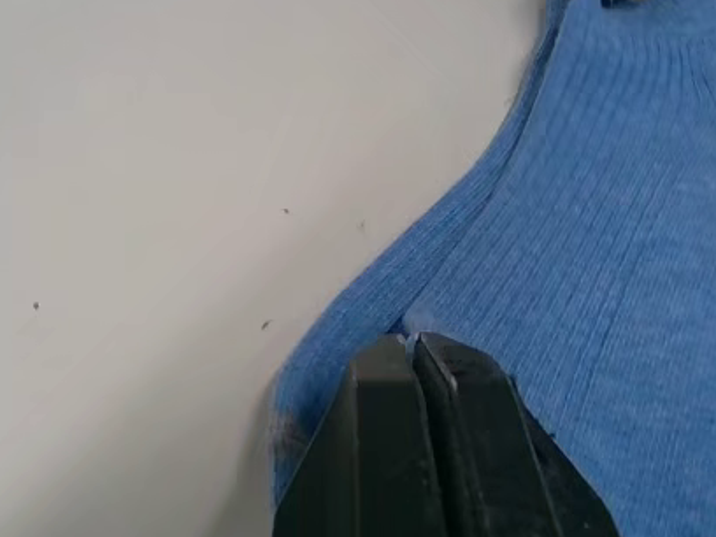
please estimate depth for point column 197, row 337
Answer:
Point column 197, row 337 sits about 12.9 centimeters away.
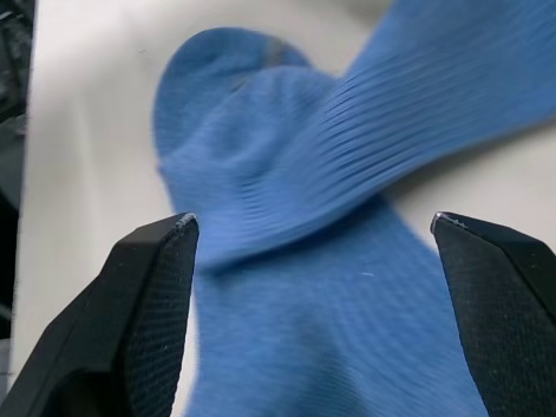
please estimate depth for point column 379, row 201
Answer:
Point column 379, row 201 sits about 15.2 centimeters away.
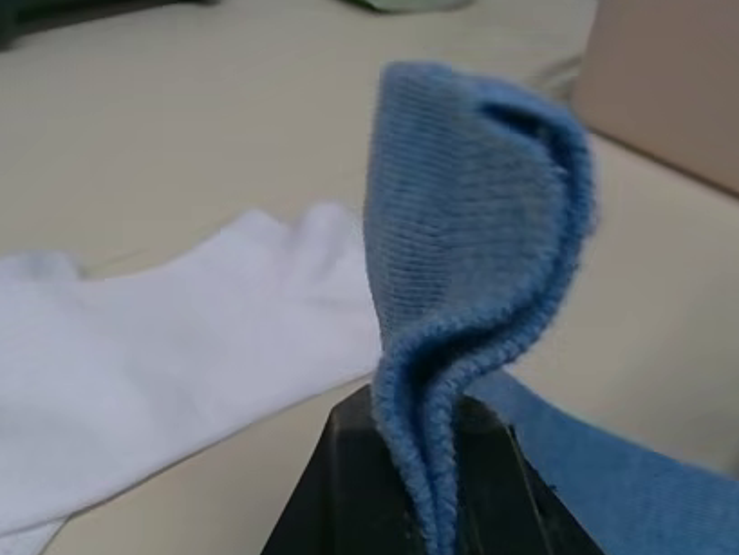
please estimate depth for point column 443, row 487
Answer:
Point column 443, row 487 sits about 6.4 centimeters away.
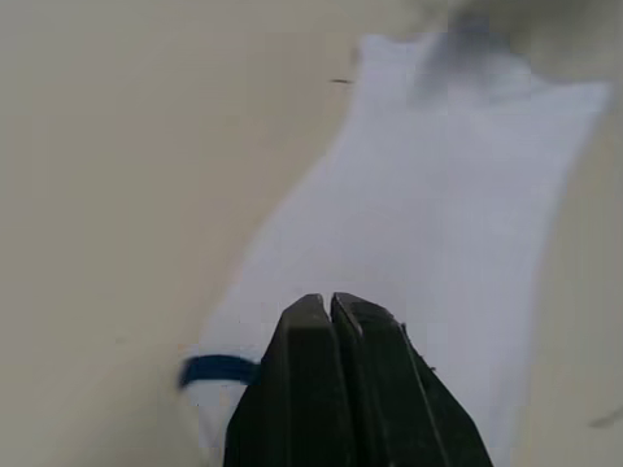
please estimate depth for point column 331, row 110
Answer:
Point column 331, row 110 sits about 20.1 centimeters away.
